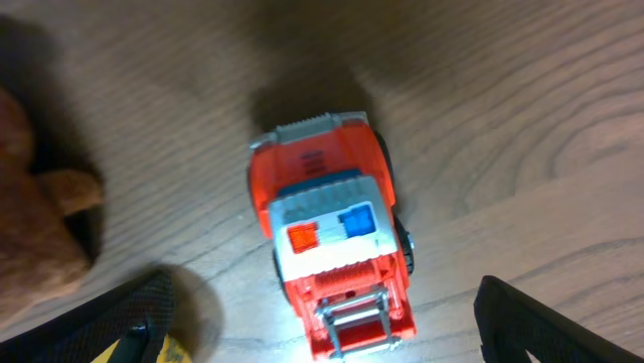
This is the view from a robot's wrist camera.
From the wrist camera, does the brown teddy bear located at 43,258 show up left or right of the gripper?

left

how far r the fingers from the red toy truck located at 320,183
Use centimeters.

roughly 3.9 cm

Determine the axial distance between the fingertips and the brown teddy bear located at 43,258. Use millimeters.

roughly 40 mm

